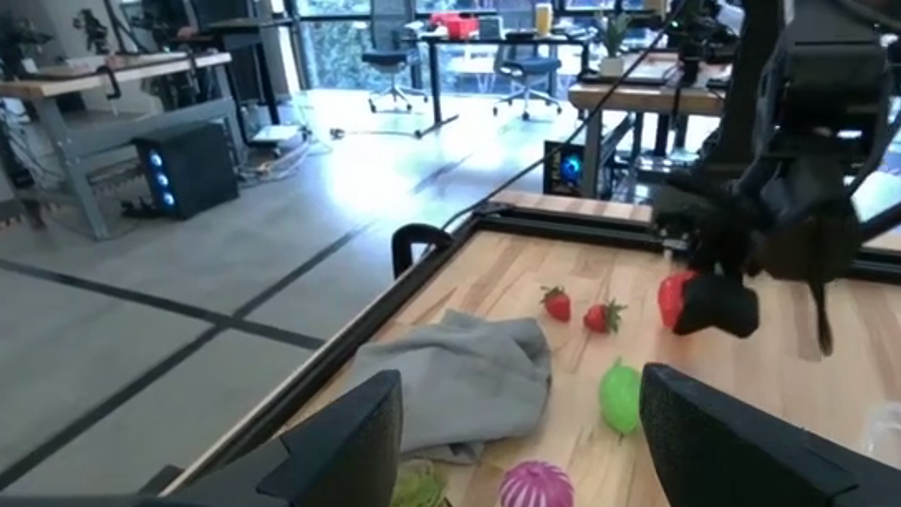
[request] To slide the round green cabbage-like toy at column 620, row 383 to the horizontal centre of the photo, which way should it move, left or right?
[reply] Left.
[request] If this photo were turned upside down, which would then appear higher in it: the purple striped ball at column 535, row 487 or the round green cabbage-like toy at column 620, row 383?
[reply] The purple striped ball.
